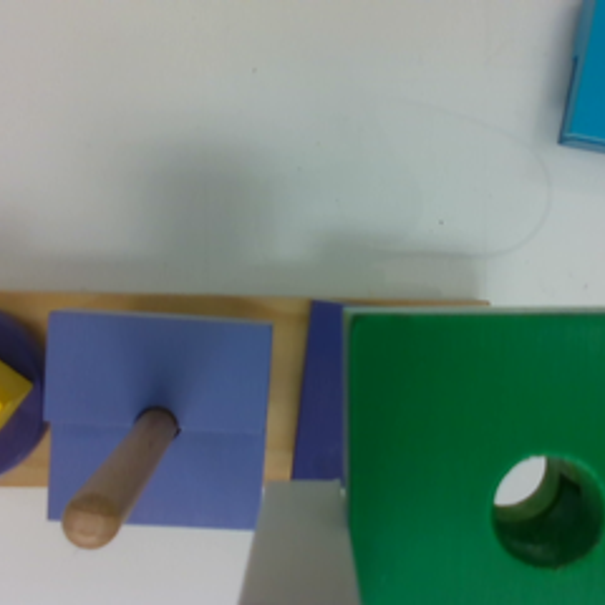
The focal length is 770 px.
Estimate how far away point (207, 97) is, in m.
0.360
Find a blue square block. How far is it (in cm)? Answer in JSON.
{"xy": [117, 364], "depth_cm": 27.3}
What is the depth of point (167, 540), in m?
0.369
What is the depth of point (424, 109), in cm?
36.5
